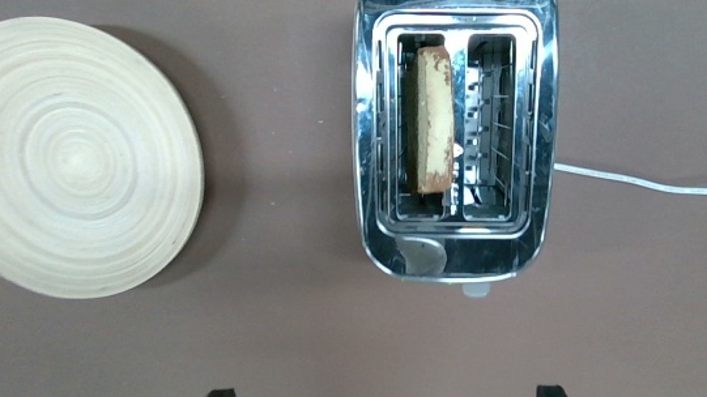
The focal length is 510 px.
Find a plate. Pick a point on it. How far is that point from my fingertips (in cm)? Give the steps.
Where the fingertips would meet: at (387, 396), depth: about 16.4 cm
Plate: at (102, 163), depth: about 56.4 cm
Ahead = object depth - fingertip depth = 56.4 - 16.4 = 40.0 cm
Right of the fingertips: about -34.7 cm
Down from the fingertips: about -11.4 cm
Total distance = sqrt(ahead^2 + right^2 + down^2) = sqrt(40.0^2 + (-34.7)^2 + (-11.4)^2) = 54.2 cm
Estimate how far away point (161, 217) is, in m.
0.559
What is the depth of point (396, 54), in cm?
37.7
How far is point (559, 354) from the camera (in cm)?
61.5
